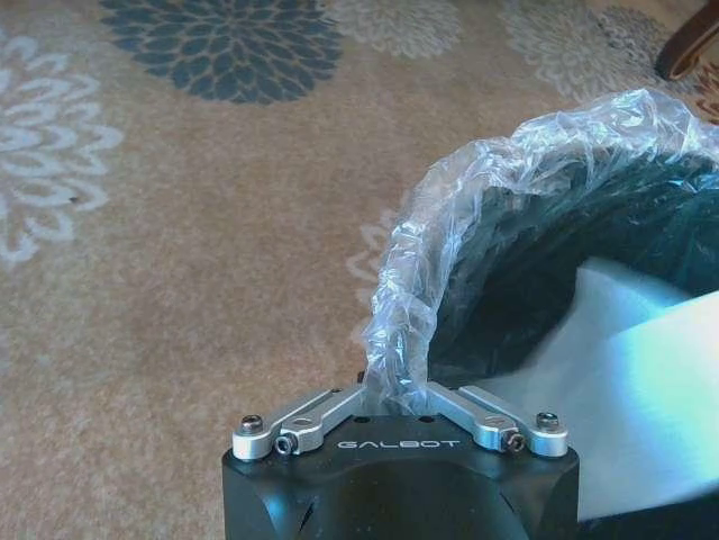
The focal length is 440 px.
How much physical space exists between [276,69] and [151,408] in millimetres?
546

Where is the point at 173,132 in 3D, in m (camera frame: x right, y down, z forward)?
(-0.256, -0.196, 0.598)

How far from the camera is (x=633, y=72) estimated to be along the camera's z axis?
1.06 metres

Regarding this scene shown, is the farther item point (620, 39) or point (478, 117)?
point (620, 39)

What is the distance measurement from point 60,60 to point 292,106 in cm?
31.8

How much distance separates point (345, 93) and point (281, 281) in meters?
0.37

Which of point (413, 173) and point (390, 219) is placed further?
point (413, 173)

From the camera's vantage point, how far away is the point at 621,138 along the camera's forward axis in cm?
18.2

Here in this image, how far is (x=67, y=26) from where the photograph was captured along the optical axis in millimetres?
630

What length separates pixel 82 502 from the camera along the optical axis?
387 mm

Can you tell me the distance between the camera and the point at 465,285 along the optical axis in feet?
0.71

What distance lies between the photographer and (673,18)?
1.28m

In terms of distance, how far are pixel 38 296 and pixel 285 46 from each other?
0.54m

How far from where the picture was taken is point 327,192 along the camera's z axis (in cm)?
62.4

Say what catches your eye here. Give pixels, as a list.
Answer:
- pale sheet [630,393]

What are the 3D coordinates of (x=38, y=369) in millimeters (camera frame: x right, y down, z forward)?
(-313, 90, 425)

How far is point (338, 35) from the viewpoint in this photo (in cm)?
79.9

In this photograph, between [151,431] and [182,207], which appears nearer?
[151,431]
